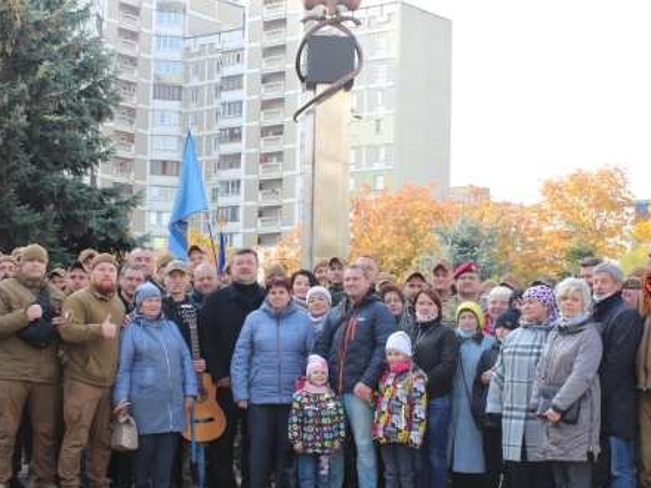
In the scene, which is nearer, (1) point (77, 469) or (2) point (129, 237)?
(1) point (77, 469)

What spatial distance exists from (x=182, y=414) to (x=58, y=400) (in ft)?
3.63

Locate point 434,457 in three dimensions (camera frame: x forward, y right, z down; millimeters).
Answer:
(9838, 895, 1762)

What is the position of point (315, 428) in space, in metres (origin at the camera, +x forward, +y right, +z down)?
(9.58, -0.08, 1.48)

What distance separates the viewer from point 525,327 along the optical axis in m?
9.25

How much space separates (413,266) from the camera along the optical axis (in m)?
52.1

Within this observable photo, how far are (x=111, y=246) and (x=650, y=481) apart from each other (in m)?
15.8

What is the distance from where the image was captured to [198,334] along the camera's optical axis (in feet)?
34.3

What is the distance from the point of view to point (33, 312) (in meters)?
9.47

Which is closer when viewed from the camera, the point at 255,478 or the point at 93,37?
the point at 255,478

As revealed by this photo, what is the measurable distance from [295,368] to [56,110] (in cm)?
1427

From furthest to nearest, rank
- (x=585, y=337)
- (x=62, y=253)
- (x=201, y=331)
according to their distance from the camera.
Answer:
(x=62, y=253) > (x=201, y=331) > (x=585, y=337)

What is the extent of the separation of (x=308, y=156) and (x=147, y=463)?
262 inches

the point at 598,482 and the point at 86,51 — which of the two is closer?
the point at 598,482

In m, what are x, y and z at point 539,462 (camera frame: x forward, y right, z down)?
(9.15, 1.63, 1.67)

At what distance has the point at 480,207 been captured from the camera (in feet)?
192

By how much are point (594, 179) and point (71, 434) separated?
182 ft

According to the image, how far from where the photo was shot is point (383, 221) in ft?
190

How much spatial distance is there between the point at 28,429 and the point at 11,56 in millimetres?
13704

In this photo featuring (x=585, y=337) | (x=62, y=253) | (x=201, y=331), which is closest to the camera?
(x=585, y=337)

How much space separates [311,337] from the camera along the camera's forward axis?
10.1 m

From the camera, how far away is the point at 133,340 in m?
9.68

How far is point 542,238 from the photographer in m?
57.7
